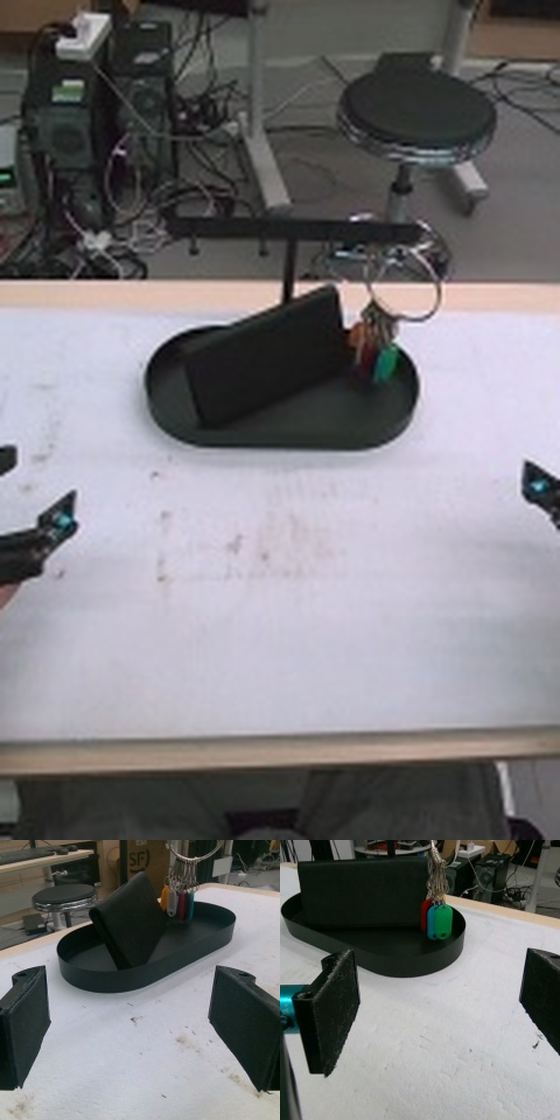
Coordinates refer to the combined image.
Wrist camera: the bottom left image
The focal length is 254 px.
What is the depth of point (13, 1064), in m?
0.073
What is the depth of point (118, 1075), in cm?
19.9
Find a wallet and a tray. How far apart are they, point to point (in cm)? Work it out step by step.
Wallet: pixel (131, 918), depth ≈ 33.4 cm
Tray: pixel (105, 977), depth ≈ 28.1 cm
Difference in the image plane ≈ 8.4 cm
Depth difference = 33.4 − 28.1 = 5.3 cm
Distance = √(difference in the image plane² + depth difference²) = √(8.4² + 5.3²) = 9.9 cm
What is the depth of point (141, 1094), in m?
0.184
